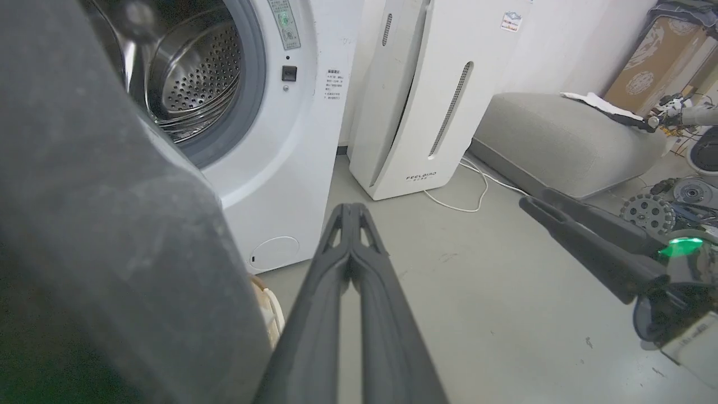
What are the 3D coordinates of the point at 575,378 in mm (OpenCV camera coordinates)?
(518, 432, 610)

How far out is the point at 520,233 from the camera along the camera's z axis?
102.2 centimetres

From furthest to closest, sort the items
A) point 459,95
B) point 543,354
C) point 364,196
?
point 364,196 > point 459,95 > point 543,354

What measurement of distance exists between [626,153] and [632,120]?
0.279 meters

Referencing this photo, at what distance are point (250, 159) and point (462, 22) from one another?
58.2cm

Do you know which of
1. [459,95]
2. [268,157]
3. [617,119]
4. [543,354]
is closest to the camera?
[268,157]

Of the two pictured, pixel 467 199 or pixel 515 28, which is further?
pixel 467 199

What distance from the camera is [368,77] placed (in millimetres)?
904

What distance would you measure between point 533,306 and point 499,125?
84.3 cm

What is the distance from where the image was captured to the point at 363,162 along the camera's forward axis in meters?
1.008

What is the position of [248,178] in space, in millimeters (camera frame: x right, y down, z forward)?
(-189, -28, 483)

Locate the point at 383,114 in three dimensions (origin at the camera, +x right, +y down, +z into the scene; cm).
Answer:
(8.8, -24.8, 84.9)

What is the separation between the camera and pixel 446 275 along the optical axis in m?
0.789

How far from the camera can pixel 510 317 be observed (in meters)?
0.715

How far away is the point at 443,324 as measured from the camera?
26.07 inches

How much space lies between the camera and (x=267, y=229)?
56.6cm

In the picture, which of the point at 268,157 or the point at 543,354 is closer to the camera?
the point at 268,157

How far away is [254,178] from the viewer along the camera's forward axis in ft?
1.592

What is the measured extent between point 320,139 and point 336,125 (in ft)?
0.123

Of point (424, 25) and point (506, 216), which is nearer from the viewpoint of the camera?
point (424, 25)

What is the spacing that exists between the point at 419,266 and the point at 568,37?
1.404 metres

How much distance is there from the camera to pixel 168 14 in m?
0.564

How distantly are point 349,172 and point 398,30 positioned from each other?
54.1 centimetres
